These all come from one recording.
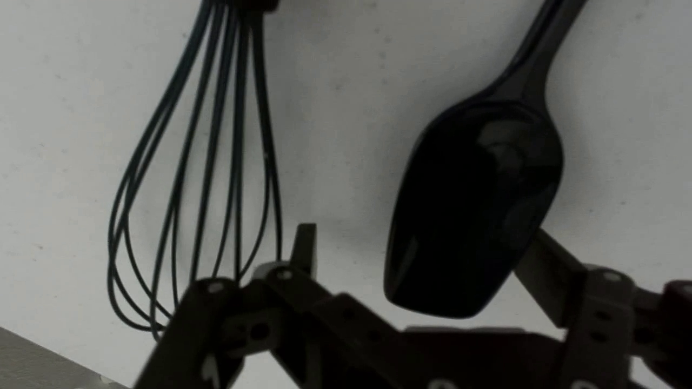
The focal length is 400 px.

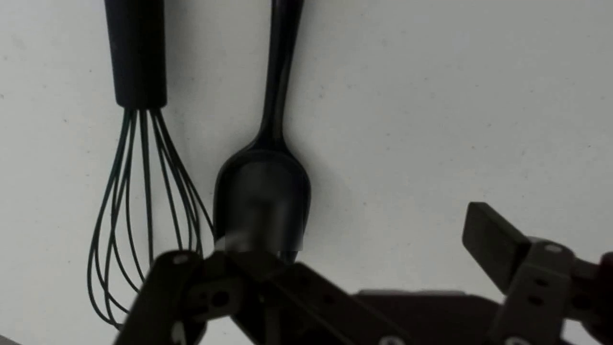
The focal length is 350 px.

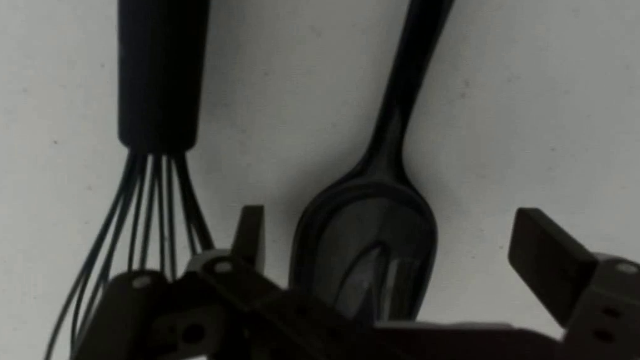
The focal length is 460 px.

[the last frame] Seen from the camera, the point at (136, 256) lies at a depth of 17.9 cm.
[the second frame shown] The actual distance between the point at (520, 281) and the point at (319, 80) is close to 12.5 cm.
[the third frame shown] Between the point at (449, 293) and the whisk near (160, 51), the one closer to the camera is the whisk near (160, 51).
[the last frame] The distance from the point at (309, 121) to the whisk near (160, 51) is 5.4 cm.
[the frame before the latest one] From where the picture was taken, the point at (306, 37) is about 16.9 cm away.
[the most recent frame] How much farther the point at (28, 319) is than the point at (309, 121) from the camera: 4.1 cm.
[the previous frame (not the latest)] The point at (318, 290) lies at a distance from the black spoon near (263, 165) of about 10.6 cm.
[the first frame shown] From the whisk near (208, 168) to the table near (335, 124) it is 5.2 cm.
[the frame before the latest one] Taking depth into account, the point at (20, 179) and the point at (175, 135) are 10.0 cm apart.
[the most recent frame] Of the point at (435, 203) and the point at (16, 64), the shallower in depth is the point at (16, 64).
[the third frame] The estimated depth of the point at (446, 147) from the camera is 16.4 cm.
